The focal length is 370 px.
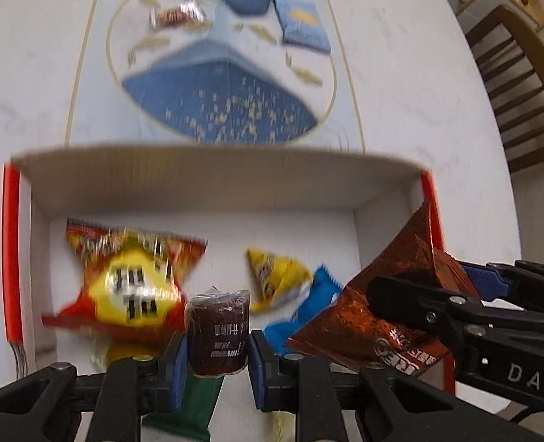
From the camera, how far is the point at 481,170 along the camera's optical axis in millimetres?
475

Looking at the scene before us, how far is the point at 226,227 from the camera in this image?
0.307 meters

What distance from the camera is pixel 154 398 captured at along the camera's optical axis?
8.9 cm

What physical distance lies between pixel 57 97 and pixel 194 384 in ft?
0.890

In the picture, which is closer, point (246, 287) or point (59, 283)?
point (59, 283)

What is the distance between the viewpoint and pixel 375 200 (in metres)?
0.326

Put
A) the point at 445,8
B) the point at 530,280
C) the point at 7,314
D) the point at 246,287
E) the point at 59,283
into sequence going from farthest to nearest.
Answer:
the point at 445,8
the point at 246,287
the point at 59,283
the point at 530,280
the point at 7,314

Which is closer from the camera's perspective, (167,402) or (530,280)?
(167,402)

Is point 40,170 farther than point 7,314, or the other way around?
point 40,170

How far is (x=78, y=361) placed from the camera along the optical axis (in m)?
0.236

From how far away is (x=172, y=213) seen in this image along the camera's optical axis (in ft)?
0.951

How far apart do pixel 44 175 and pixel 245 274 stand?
17.6cm

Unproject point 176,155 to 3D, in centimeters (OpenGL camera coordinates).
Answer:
(-5.2, 3.7, -20.2)

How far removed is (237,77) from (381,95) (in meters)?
0.185

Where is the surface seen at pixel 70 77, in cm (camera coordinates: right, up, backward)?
(-17.9, 13.7, -29.0)

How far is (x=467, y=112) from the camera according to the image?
50.2 cm

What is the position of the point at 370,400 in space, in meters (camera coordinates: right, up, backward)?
(0.026, -0.043, -0.083)

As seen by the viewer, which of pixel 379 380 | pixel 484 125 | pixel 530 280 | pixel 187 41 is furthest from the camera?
pixel 484 125

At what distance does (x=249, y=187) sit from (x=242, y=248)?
6.2 centimetres

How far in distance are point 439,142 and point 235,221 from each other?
1.002ft

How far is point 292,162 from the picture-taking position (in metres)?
0.237

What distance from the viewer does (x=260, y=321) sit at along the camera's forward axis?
0.298m

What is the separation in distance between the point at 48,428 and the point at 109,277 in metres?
0.152
